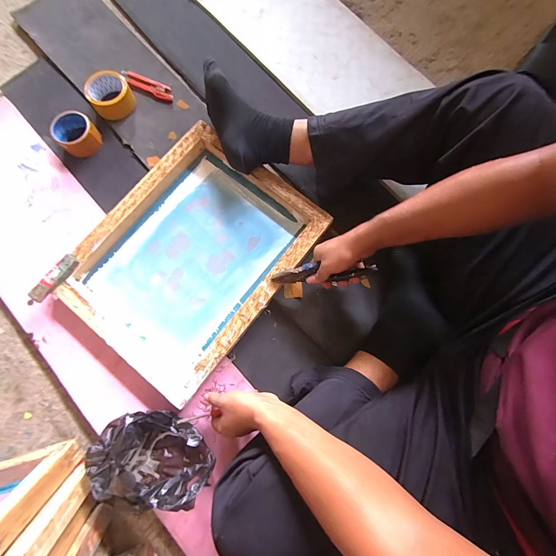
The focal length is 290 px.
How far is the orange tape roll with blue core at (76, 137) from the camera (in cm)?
67.1
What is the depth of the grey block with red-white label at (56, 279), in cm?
57.9
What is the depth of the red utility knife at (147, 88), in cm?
71.6
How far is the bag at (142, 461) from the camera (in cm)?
50.4
